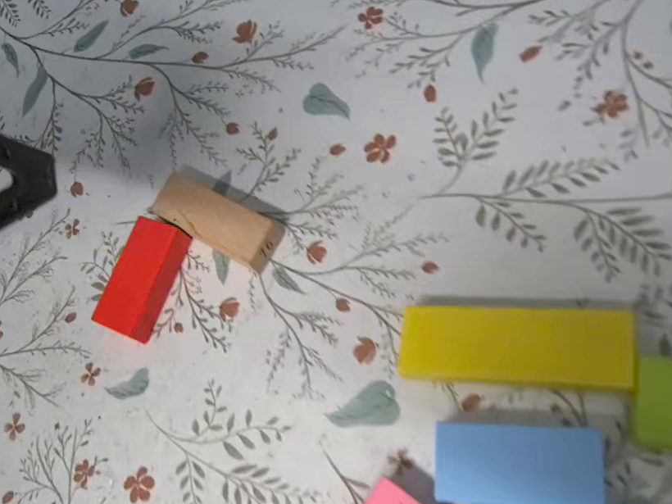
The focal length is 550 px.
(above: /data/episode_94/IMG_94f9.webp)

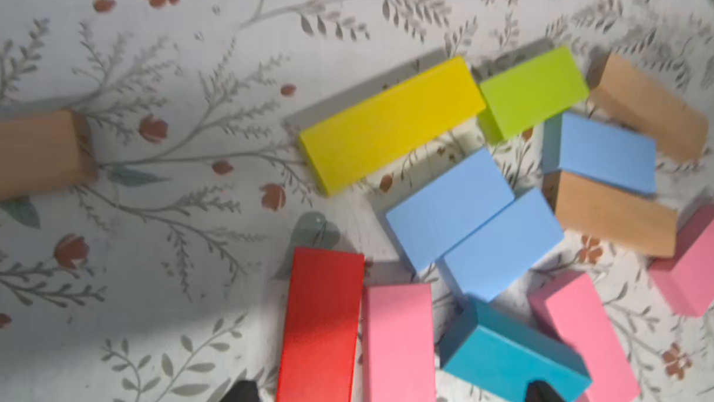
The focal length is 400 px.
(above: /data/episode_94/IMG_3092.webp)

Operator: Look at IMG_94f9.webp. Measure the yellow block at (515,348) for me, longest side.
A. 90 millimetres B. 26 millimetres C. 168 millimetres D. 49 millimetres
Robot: A
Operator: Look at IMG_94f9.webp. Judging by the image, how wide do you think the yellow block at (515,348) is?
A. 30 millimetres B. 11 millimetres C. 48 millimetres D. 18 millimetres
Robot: A
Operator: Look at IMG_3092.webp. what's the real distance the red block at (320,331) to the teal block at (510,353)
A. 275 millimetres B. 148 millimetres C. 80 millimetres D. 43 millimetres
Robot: C
